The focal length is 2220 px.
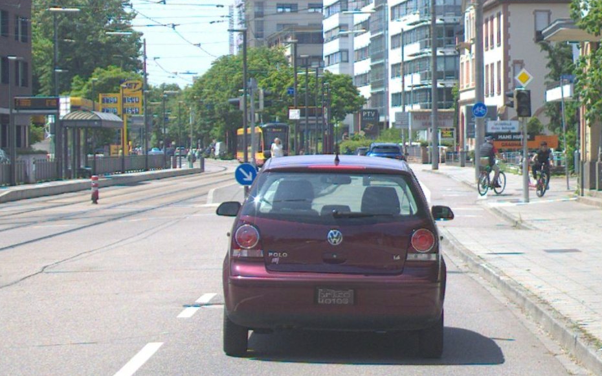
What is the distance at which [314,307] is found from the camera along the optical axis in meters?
14.9

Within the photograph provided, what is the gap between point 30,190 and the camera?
69164 millimetres

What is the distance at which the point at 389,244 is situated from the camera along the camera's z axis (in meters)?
15.3

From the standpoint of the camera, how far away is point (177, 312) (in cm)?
2089

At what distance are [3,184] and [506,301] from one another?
53552mm

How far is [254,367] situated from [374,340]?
91 centimetres

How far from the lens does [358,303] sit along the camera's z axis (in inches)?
602

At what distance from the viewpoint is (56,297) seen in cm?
2359

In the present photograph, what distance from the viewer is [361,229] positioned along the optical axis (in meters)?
15.3

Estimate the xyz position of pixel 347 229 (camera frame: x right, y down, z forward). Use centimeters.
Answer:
(32, 29, 1542)

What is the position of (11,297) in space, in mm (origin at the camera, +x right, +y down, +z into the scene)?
(-3043, 1148, 23539)

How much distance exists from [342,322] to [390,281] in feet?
1.46

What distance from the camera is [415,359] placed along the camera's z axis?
16328mm

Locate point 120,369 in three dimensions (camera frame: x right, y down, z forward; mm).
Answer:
(-1250, 1244, 15402)

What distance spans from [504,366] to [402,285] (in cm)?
119

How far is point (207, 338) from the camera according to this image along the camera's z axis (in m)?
17.8
